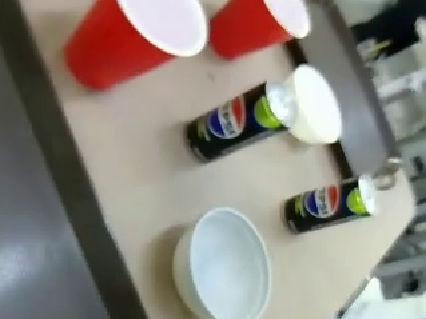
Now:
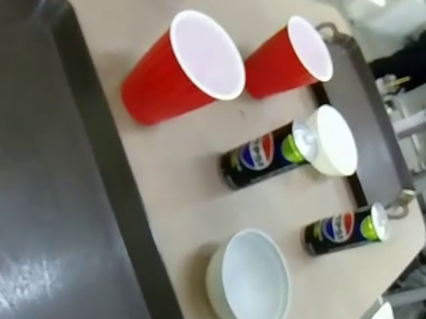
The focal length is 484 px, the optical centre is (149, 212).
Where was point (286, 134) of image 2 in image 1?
[259, 96]
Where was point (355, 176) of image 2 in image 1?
[339, 144]
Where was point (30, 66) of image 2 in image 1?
out of view
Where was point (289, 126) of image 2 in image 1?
[261, 87]
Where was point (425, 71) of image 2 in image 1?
[405, 35]
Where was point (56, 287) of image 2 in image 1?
out of view
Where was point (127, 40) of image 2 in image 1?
out of view
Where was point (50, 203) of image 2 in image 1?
out of view
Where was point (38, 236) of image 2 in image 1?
out of view
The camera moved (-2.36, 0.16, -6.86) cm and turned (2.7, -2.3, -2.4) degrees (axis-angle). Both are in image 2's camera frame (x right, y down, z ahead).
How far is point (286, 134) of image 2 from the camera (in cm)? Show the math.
Same point in image 1: (259, 96)
Lens distortion: too large to triangulate
Depth ≈ 52.6 cm
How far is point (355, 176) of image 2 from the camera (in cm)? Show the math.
Same point in image 1: (339, 144)
Lens distortion: too large to triangulate
Depth ≈ 80.1 cm
